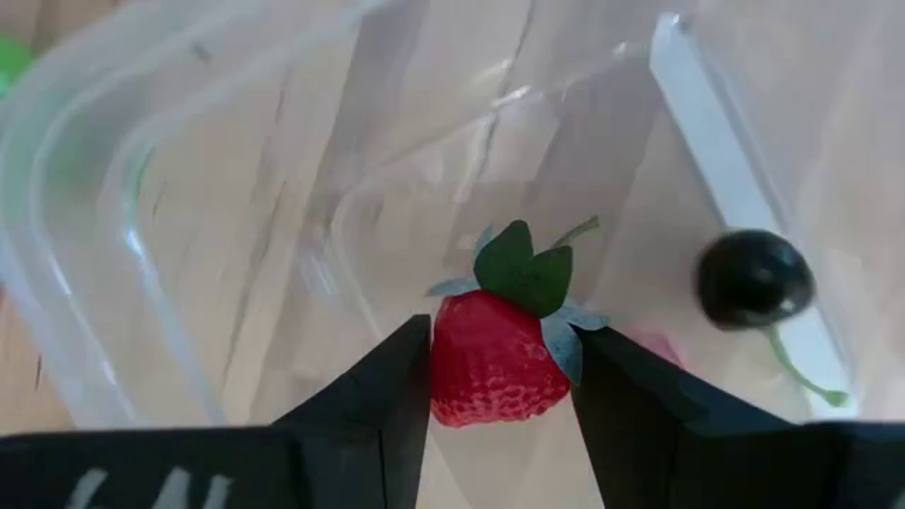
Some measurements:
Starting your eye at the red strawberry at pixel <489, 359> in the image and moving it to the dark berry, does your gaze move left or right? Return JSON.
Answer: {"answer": "right"}
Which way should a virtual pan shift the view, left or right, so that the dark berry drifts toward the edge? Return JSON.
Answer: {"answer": "left"}
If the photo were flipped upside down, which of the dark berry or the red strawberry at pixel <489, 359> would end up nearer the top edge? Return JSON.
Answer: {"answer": "the red strawberry"}
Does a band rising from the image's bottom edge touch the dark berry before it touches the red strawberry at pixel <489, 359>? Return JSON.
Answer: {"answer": "no"}
